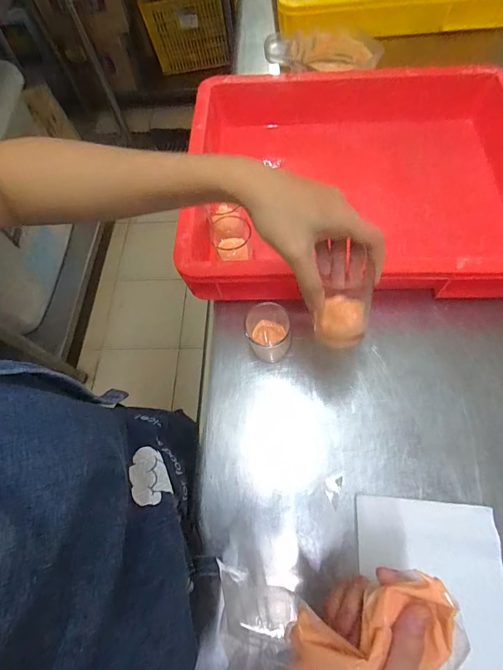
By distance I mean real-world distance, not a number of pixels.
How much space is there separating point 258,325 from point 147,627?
0.28 m

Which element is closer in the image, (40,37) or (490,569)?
(490,569)

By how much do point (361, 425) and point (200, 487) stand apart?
7.15 inches

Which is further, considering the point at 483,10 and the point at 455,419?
the point at 483,10

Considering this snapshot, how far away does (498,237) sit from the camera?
454 mm

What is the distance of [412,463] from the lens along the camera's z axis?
0.38 meters

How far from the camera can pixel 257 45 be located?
708 mm

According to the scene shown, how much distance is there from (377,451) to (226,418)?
0.543 feet

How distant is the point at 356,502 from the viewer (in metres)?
0.37

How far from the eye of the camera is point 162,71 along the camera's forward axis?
1.83 m

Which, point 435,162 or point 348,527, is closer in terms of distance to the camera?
point 348,527

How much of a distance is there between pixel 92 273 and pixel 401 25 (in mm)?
1172

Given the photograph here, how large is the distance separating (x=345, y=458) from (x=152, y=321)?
45.37 inches

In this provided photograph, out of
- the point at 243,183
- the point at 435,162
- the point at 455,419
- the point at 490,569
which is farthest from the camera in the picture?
the point at 435,162

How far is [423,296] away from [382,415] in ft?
0.52

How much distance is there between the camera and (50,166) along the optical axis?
0.24 meters

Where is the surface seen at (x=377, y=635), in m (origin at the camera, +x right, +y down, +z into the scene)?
(0.074, 0.175, 0.224)

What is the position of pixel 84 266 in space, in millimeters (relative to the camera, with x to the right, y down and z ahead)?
(-574, -241, 1262)

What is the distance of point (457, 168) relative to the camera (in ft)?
1.67

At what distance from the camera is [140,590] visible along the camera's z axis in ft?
0.71

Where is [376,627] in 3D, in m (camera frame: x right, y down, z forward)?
(0.074, 0.172, 0.225)

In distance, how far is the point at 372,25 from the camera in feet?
2.08

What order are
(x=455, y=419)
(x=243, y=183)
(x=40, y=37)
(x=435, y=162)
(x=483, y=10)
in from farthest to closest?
(x=40, y=37), (x=483, y=10), (x=435, y=162), (x=455, y=419), (x=243, y=183)
